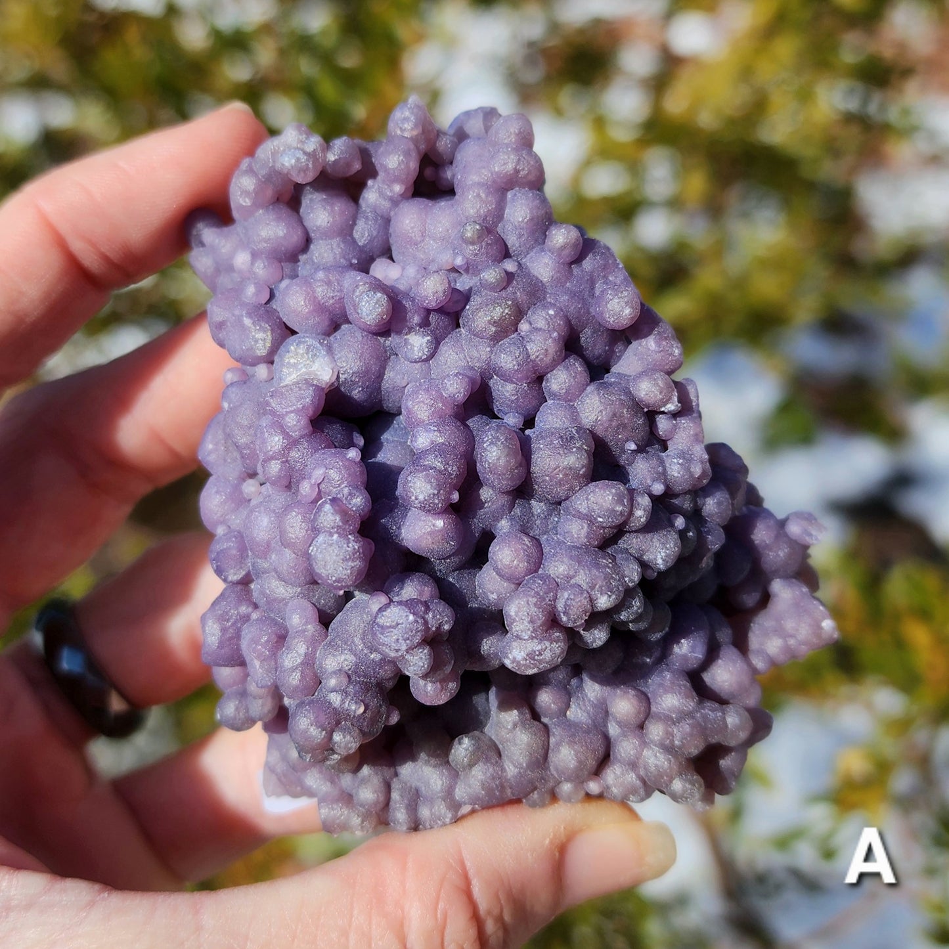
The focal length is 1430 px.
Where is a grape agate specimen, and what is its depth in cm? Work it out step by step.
Location: (469, 496)
Edges: (293, 126), (618, 798)
Apparent size = sqrt((618 - 293)^2 + (798 - 126)^2) = 746 px
Real size: about 8.1 cm
Distance from the camera = focal length * real size / apparent size = 1430 * 8.1 / 746 = 15.5 cm
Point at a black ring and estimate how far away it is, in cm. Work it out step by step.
Location: (83, 673)
Edges: (40, 609), (125, 737)
Apparent size = sqrt((125 - 40)^2 + (737 - 609)^2) = 154 px
Real size: about 2.3 cm
Distance from the camera = focal length * real size / apparent size = 1430 * 2.3 / 154 = 21.4 cm
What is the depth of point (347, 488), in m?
0.14
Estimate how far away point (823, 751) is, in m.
0.27
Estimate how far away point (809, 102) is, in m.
0.24
